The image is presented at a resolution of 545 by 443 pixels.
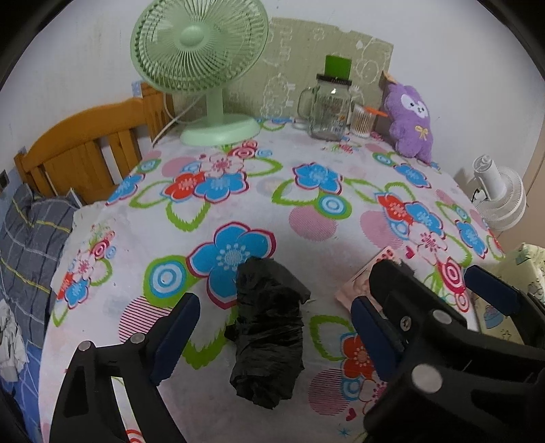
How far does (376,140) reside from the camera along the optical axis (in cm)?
43.8

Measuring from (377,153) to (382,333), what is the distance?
16.16 inches

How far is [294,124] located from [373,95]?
0.24 m

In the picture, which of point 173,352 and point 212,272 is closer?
point 173,352

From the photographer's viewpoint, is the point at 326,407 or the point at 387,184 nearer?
the point at 326,407

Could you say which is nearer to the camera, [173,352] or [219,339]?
[173,352]

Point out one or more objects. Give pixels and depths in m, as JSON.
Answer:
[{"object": "crumpled black plastic bag", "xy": [267, 327], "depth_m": 0.121}]

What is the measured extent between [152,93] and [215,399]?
581 millimetres

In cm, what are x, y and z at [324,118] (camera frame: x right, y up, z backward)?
(9.6, 23.3, -35.4)

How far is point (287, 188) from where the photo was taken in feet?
0.88

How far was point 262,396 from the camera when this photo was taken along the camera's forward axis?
90 mm

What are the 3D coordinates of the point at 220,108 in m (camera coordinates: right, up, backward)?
(-0.109, 0.261, -0.354)

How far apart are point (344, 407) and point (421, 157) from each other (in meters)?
0.53

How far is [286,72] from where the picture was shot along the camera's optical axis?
0.39 meters

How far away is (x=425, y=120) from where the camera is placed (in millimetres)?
351

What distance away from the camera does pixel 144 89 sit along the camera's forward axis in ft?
1.12

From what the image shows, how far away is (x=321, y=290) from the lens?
17.3 cm

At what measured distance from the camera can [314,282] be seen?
179 millimetres
